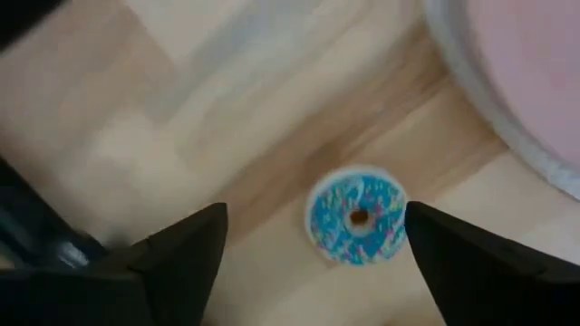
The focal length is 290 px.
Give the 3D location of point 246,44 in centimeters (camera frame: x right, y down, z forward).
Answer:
(-2.0, -5.3, 12.9)

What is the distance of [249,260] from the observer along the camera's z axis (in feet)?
0.516

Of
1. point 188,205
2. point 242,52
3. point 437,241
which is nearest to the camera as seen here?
point 437,241

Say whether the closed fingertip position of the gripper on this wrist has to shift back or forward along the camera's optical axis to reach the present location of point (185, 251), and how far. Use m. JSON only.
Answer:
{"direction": "back", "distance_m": 0.035}

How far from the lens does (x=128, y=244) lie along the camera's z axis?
6.23 inches

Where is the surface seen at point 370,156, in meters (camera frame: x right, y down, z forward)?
(0.037, -0.005, 0.138)

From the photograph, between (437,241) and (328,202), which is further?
(328,202)

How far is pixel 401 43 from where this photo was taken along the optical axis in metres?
0.125

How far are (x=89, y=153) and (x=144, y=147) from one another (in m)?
0.030

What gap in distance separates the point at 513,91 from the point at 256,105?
4.02 inches

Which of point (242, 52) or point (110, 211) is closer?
point (242, 52)

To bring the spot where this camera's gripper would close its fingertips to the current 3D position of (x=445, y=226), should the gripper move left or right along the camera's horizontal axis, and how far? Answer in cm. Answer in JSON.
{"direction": "right", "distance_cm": 3.3}

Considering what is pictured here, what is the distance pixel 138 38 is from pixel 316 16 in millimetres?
80

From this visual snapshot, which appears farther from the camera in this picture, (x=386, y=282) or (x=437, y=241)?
(x=386, y=282)

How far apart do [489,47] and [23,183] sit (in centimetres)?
21.5

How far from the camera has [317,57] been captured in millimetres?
128

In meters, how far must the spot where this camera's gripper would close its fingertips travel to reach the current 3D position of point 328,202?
0.029

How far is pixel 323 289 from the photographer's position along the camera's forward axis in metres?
0.159

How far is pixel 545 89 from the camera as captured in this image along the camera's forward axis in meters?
0.106

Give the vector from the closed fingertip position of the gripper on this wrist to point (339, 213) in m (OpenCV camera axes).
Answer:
(0.012, 0.003, 0.028)

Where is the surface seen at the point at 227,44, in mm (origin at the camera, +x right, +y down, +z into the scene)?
(-28, -54, 129)

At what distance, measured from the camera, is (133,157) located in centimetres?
14.5

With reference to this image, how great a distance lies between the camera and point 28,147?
0.147m

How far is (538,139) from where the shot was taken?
0.367 ft

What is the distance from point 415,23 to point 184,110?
109 millimetres

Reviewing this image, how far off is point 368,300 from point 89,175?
6.36 inches

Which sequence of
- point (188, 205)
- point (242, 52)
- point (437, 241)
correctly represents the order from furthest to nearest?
point (188, 205)
point (242, 52)
point (437, 241)
